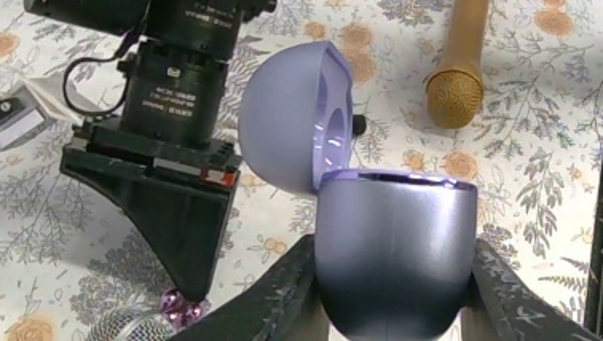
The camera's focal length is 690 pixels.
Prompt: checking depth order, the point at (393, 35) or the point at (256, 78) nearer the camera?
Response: the point at (256, 78)

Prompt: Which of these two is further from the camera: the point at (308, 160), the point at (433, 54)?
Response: the point at (433, 54)

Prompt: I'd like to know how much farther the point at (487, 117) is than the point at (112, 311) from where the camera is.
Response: 109 mm

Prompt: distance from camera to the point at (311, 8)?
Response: 666 mm

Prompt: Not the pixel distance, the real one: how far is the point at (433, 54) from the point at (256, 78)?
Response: 535 mm

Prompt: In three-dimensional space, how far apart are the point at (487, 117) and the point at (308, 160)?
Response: 501 mm

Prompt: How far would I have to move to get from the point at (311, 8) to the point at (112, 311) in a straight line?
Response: 341 mm

